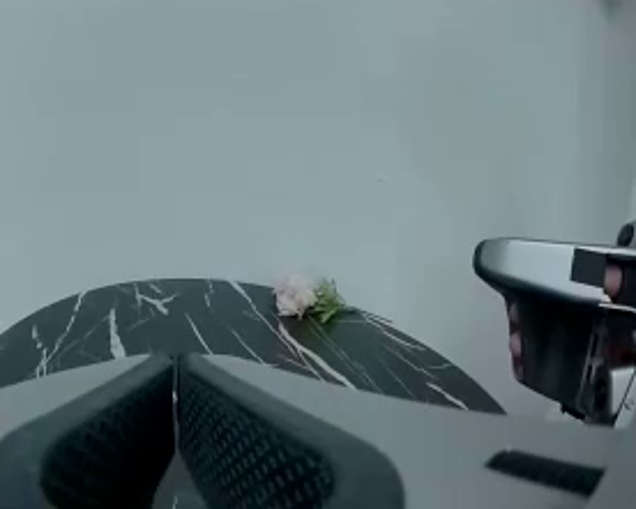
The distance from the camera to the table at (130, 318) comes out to 56.0cm.
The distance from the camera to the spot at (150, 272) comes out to 83.3cm.
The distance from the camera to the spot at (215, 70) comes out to 70.4cm.
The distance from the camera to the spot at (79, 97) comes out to 66.4cm.
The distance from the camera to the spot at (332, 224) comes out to 85.7cm.
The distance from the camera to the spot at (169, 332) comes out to 56.5cm.
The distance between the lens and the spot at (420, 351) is 75.1cm.
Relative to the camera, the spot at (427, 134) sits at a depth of 83.1cm.
